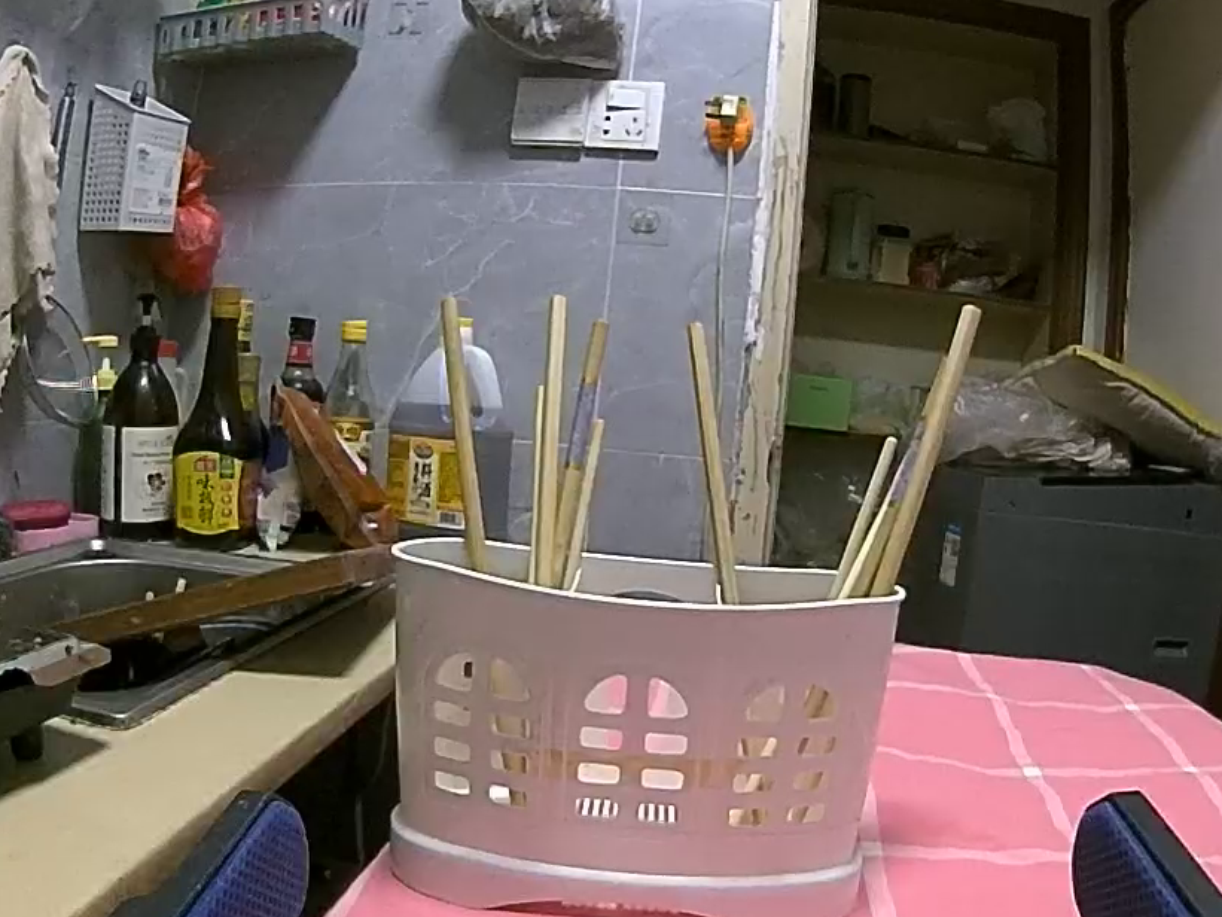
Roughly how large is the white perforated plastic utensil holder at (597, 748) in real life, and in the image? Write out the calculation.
Physical size ≈ 17.4 cm
Edges: (398, 716), (871, 758)
Size in the image = √((871 − 398)² + (758 − 716)²) = 475 px
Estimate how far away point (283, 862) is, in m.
0.10
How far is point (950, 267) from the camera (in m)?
2.20
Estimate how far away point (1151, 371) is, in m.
1.78
